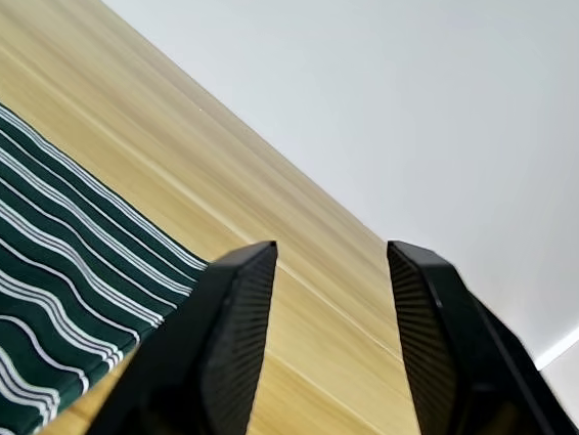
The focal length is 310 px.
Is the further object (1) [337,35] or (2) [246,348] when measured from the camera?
(1) [337,35]

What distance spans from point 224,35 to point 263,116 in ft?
0.489

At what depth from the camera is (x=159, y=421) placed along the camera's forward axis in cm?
4.8

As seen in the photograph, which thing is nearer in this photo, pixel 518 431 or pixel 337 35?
pixel 518 431

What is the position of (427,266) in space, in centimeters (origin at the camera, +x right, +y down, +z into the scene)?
(3.2, 1.1, 7.0)

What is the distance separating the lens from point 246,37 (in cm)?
56.6

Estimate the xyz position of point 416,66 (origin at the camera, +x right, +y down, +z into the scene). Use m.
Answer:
(0.229, -0.272, 0.560)

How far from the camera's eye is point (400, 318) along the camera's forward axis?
81 millimetres

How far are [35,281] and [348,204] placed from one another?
1.860 ft

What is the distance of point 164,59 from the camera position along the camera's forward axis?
1.855ft

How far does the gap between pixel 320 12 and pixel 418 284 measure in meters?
0.602

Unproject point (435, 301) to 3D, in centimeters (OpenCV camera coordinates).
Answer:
(3.0, 1.7, 6.1)

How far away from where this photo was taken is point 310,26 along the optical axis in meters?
0.552

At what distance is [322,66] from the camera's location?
1.877 feet

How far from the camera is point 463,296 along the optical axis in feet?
0.205

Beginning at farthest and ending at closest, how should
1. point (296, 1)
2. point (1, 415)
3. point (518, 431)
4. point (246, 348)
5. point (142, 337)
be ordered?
1. point (296, 1)
2. point (142, 337)
3. point (1, 415)
4. point (246, 348)
5. point (518, 431)

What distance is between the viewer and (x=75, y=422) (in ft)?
0.450

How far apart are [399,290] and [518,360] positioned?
0.101 feet

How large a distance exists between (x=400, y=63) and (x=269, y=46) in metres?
0.237

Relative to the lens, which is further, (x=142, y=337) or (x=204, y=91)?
(x=204, y=91)

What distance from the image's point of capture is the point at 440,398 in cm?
5.9

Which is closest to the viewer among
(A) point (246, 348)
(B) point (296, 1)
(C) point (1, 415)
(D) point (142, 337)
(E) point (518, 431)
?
(E) point (518, 431)

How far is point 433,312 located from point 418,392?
0.071 feet
